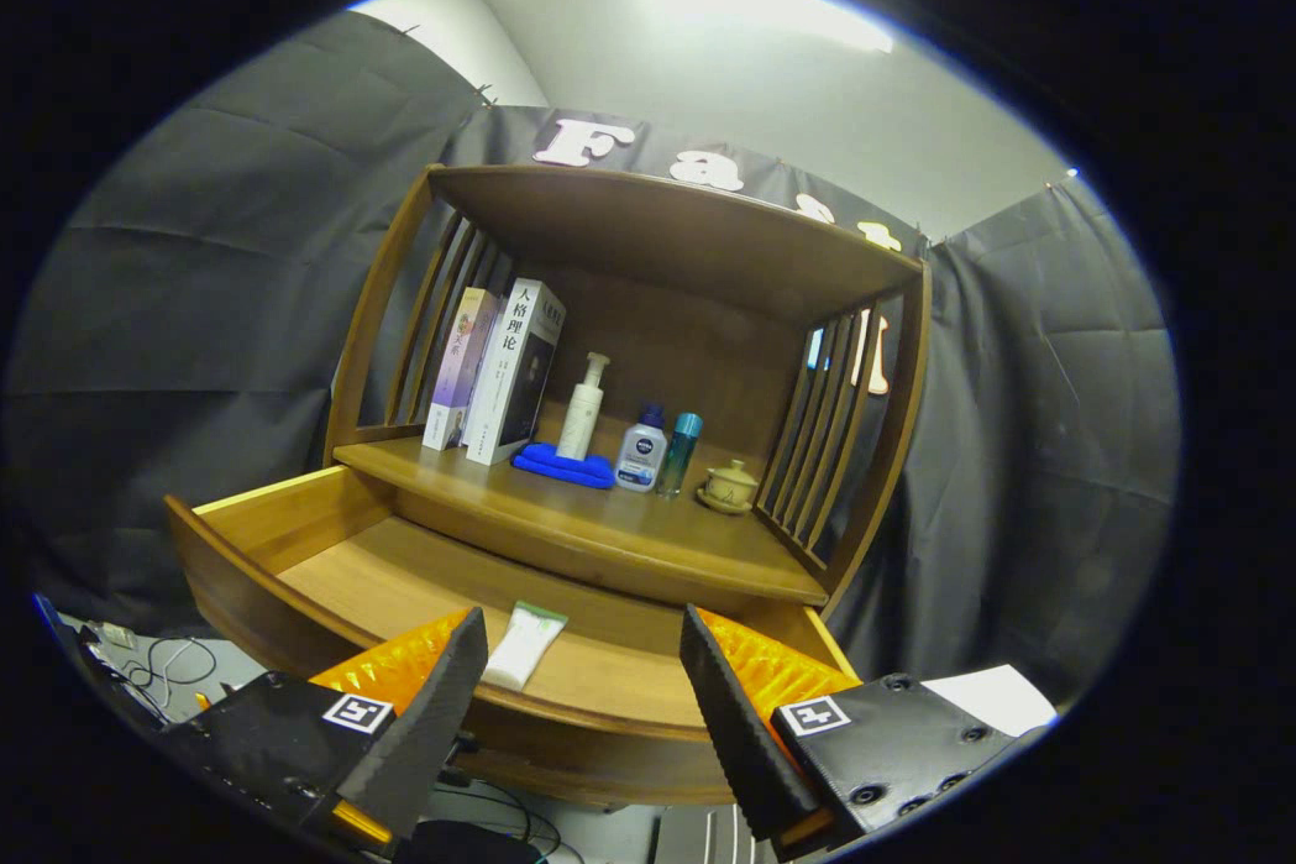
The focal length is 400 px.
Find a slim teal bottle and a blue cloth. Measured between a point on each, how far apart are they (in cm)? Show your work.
Slim teal bottle: pixel (687, 428), depth ~ 55.4 cm
Blue cloth: pixel (539, 459), depth ~ 52.1 cm
Difference in the image plane ~ 20.7 cm
Depth difference = 55.4 - 52.1 = 3.3 cm
Total distance = sqrt(difference in the image plane**2 + depth difference**2) = sqrt(20.7**2 + 3.3**2) = 21.0 cm
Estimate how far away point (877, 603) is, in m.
0.821
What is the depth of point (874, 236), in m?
0.954
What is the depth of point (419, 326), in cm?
44.9
